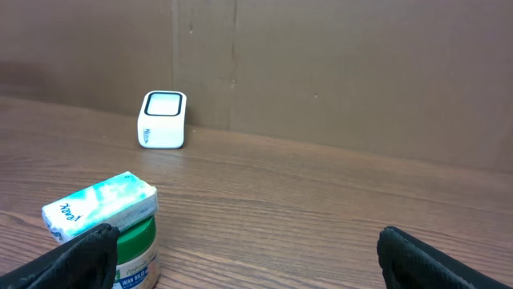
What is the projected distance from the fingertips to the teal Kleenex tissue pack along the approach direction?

0.102 meters

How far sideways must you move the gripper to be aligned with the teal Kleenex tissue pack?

left by 0.115 meters

